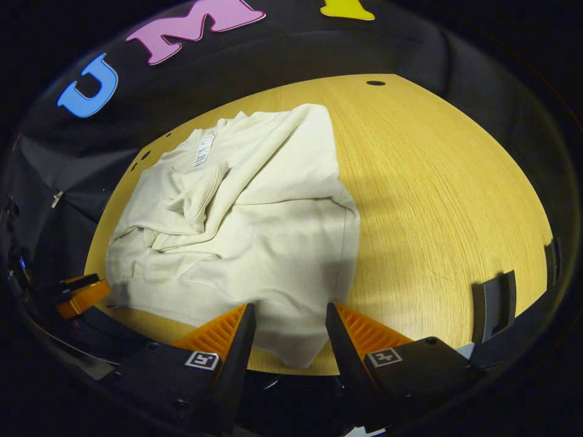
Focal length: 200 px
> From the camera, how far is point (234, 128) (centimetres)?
38.4 centimetres
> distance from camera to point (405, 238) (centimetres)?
16.5 centimetres
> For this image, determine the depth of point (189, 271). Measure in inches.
8.1 inches
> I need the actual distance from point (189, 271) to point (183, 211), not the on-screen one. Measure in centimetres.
8.8 centimetres
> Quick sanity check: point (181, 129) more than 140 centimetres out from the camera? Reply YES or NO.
NO
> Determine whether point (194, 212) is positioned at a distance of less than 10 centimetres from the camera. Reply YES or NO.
NO
